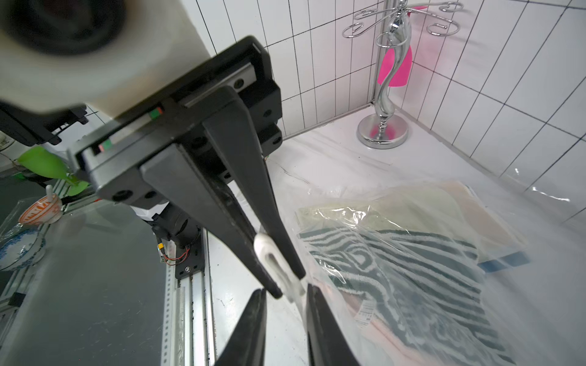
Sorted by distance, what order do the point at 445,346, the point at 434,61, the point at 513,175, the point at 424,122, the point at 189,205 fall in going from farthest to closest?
the point at 424,122 → the point at 434,61 → the point at 513,175 → the point at 445,346 → the point at 189,205

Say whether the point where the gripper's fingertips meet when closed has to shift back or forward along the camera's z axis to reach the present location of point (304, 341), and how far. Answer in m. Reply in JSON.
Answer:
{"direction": "forward", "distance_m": 0.279}

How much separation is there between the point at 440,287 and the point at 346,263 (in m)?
0.17

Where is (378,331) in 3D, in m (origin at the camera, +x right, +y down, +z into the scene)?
(0.166, 0.248, 0.364)

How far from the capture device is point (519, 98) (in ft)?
1.41

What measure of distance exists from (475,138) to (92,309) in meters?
1.02

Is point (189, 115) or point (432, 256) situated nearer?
point (189, 115)

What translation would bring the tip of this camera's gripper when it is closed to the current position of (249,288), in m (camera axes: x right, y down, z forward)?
(-0.077, 0.165, 0.352)

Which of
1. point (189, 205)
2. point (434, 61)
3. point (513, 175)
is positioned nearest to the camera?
point (189, 205)

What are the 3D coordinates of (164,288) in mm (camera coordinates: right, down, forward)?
(-280, 231, 477)

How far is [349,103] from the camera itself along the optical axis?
0.81 m

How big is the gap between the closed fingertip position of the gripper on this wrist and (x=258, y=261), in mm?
20

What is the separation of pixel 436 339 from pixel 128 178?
1.582 ft

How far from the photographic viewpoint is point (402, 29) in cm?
46.4

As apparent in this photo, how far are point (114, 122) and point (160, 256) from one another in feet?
1.69

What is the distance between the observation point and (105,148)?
89mm

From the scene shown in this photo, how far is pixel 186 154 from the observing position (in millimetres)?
90

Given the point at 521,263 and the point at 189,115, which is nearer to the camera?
the point at 189,115

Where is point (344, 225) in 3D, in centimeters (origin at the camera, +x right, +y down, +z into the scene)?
(14.5, 9.8, 50.2)

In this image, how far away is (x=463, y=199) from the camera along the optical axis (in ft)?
1.62

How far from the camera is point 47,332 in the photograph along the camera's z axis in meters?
0.46

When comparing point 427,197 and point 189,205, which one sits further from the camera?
point 427,197

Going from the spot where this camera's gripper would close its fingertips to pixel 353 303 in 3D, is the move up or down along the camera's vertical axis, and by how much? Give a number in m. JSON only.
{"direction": "down", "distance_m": 0.168}

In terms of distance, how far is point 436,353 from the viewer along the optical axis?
0.34 m

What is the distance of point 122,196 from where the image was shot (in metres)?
0.10

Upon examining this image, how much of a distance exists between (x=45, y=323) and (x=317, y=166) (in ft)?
2.50

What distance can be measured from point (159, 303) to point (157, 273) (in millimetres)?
71
